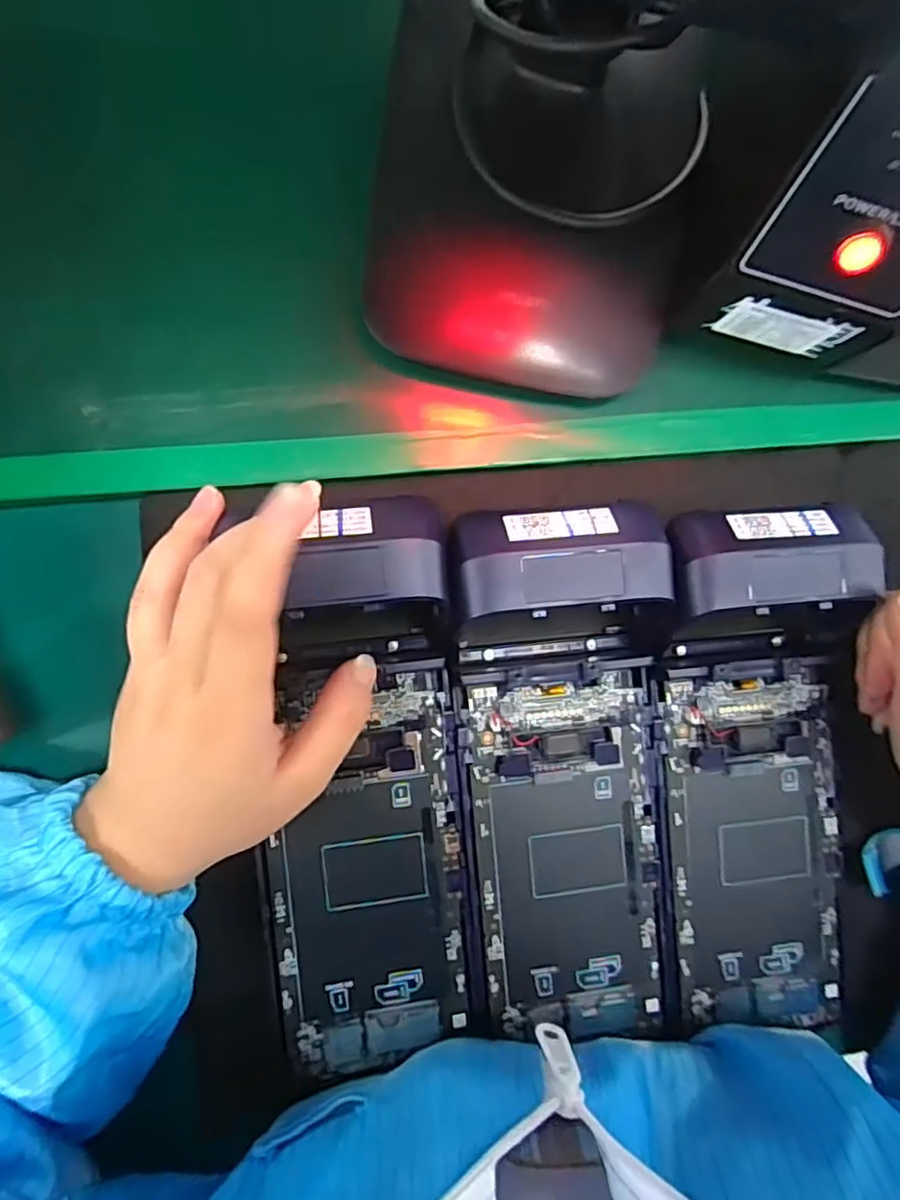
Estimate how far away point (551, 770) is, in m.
0.230
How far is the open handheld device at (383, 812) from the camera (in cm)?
25.8
